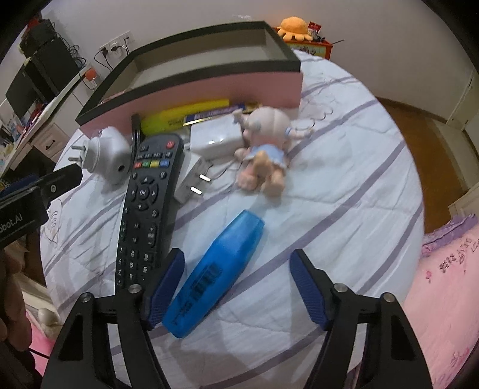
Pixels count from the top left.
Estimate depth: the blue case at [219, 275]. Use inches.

Its depth is about 4.3 in.

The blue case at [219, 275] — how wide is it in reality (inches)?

Close to 1.1 in.

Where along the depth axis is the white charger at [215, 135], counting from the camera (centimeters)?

Estimated at 15.1 cm.

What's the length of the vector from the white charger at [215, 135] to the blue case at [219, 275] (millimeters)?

Close to 113 mm.

